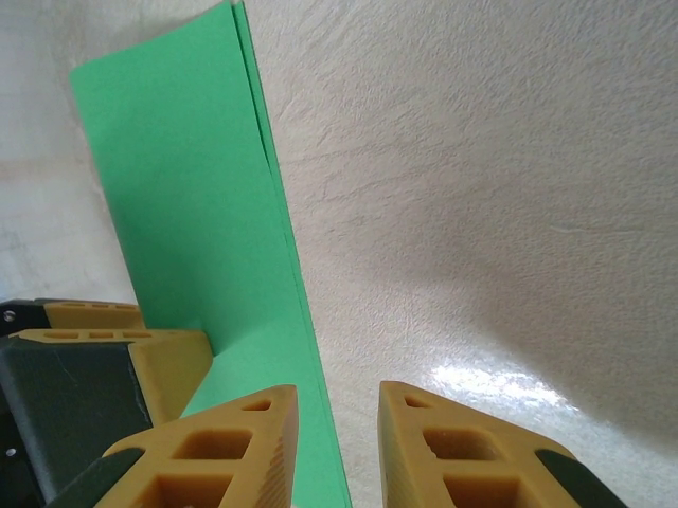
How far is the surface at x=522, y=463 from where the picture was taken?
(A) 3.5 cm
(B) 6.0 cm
B
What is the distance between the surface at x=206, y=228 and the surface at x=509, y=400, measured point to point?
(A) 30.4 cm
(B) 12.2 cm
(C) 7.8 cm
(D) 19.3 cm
B
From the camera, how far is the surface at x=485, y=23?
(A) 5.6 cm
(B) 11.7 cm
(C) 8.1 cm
C
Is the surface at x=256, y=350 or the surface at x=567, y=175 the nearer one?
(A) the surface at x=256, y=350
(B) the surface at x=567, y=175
B
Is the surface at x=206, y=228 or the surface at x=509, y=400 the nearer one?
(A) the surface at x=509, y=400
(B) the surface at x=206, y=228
A
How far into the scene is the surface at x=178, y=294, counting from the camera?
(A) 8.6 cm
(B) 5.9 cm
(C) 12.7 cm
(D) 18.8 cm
D
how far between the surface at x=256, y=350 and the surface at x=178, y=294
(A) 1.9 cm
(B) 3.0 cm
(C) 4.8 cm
C
